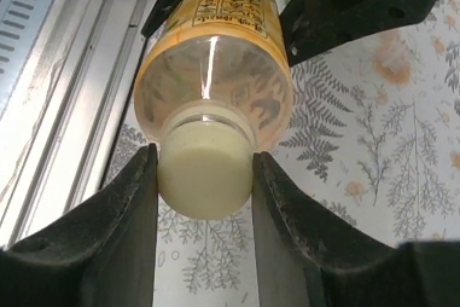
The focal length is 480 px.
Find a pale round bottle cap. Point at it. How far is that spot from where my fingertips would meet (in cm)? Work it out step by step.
Where the fingertips would meet: pixel (208, 162), depth ≈ 14.9 cm
Pale round bottle cap: pixel (204, 163), depth ≈ 13.9 cm
Ahead = object depth − fingertip depth = 13.9 − 14.9 = -1.0 cm
Right of the fingertips ≈ -0.1 cm
Down from the fingertips ≈ -0.1 cm
Straight-line distance = √(ahead² + right² + down²) = √((-1.0)² + (-0.1)² + (-0.1)²) = 1.0 cm
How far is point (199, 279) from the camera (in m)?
0.369
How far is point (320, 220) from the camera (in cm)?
9.0
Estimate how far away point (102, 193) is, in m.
0.105
